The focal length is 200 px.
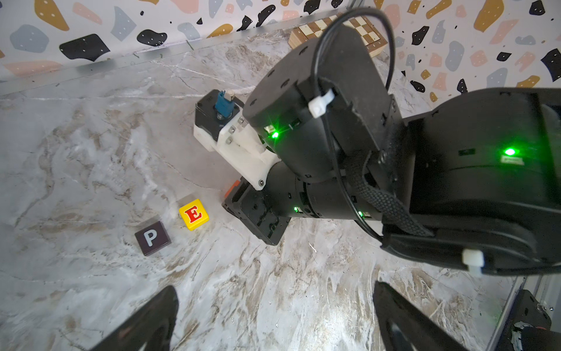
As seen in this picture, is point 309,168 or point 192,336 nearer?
point 309,168

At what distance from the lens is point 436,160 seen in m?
0.111

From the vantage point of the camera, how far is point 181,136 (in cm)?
30.7

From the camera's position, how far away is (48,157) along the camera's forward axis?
25.0 cm

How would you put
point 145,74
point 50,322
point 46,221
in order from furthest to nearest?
1. point 145,74
2. point 46,221
3. point 50,322

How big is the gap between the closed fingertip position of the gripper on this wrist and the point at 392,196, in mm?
76

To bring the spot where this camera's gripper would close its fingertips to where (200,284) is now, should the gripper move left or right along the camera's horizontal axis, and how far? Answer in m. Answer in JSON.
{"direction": "left", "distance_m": 0.098}

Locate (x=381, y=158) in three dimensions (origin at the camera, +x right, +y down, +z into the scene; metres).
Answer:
(0.054, -0.012, 0.103)

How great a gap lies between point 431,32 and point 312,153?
63.0 centimetres

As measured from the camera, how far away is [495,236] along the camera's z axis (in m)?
0.085

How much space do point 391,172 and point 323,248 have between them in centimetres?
22.8

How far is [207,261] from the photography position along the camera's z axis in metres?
0.263

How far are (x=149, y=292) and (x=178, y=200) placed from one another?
0.356ft

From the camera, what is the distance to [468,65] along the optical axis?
1.552 feet

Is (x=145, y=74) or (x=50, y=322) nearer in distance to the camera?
(x=50, y=322)

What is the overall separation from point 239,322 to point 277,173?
0.622 ft

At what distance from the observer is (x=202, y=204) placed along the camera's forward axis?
266 millimetres

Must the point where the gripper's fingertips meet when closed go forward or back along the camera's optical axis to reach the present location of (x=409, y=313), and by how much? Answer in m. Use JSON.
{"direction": "back", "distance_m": 0.023}

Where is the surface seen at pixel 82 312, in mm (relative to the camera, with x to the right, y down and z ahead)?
(-212, 133, 214)

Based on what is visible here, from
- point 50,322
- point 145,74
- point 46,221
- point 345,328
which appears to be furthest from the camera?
point 145,74

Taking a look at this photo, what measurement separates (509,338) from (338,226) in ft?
1.215

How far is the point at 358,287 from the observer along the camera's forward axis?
0.310 meters

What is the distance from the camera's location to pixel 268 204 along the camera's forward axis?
0.680ft

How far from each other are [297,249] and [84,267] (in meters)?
0.264

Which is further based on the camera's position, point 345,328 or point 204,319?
point 345,328

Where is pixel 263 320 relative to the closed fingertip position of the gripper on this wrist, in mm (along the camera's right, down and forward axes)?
(-18, 119, 164)

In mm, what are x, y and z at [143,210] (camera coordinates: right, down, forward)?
(-177, 34, 261)
